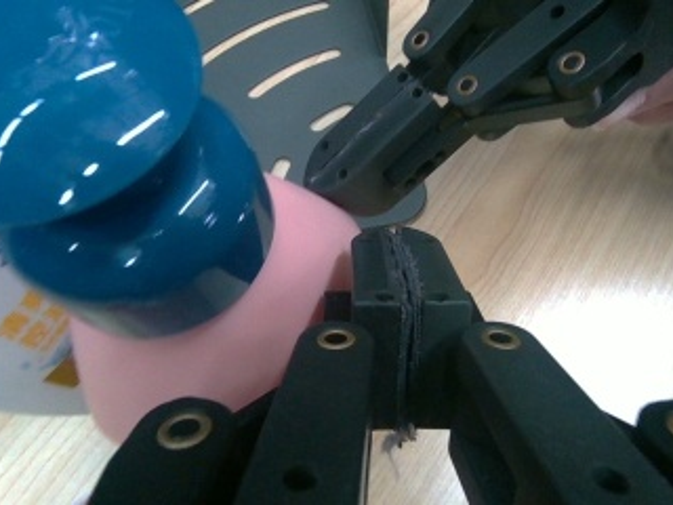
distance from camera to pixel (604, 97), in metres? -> 0.098
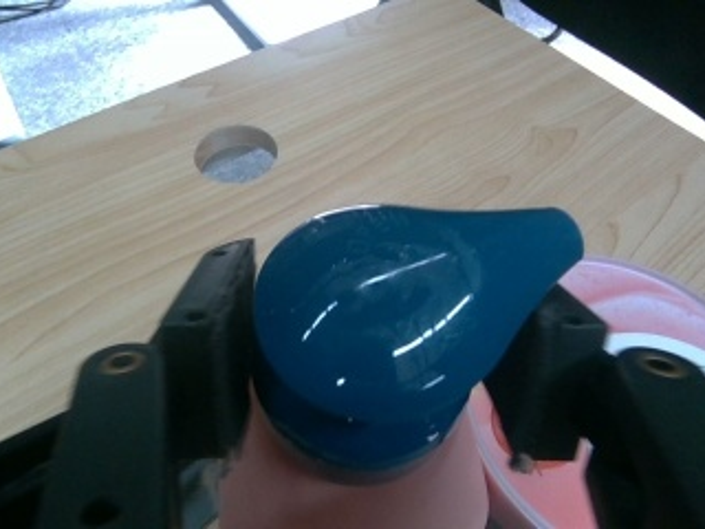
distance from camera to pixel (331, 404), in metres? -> 0.070
